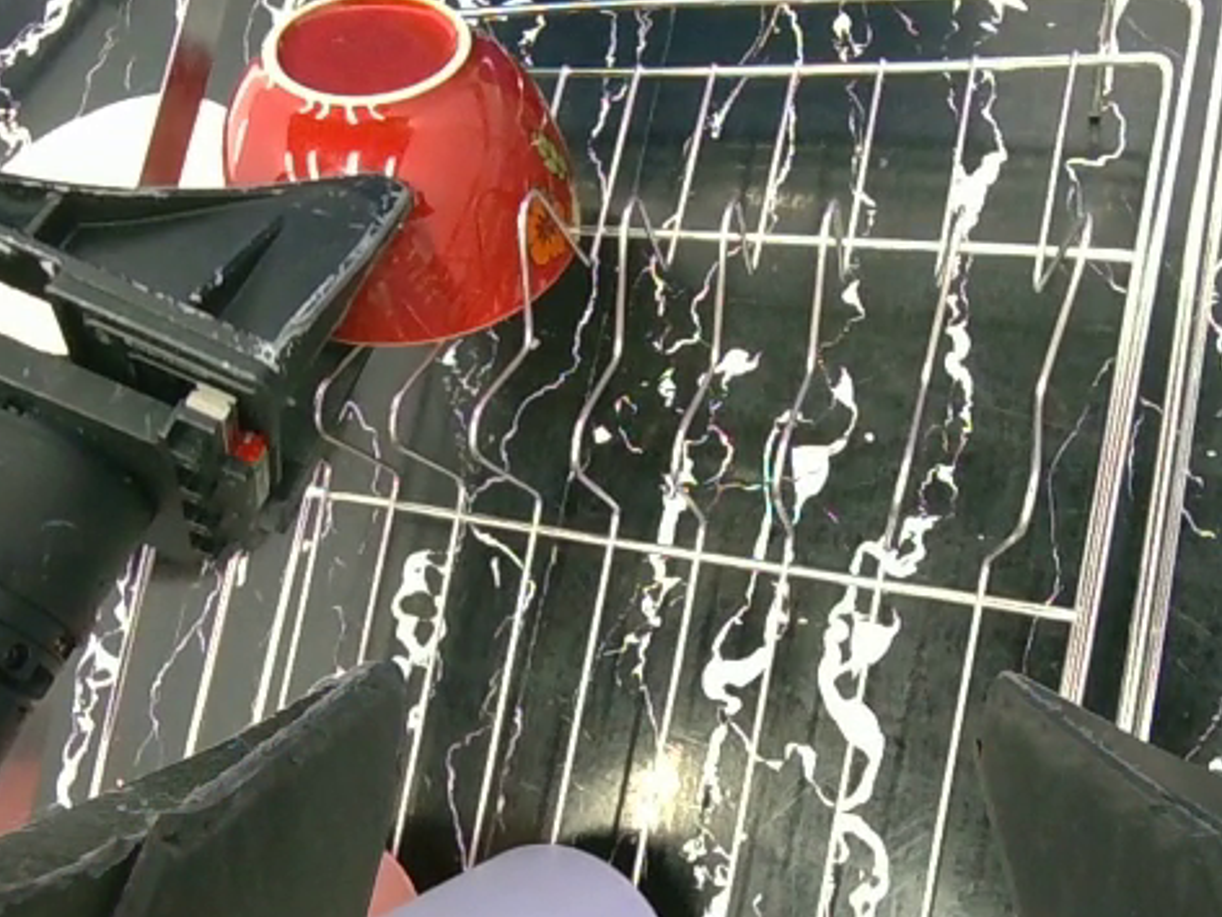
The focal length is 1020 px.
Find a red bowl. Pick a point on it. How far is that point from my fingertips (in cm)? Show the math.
Where the fingertips would meet: pixel (681, 698), depth ~ 14.9 cm
Red bowl: pixel (368, 81), depth ~ 29.0 cm
Ahead = object depth - fingertip depth = 29.0 - 14.9 = 14.1 cm
Right of the fingertips ~ -9.2 cm
Down from the fingertips ~ -15.9 cm
Distance = sqrt(ahead**2 + right**2 + down**2) = sqrt(14.1**2 + (-9.2)**2 + (-15.9)**2) = 23.2 cm
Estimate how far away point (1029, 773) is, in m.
0.127
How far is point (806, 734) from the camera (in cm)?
33.5
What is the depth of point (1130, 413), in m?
0.316
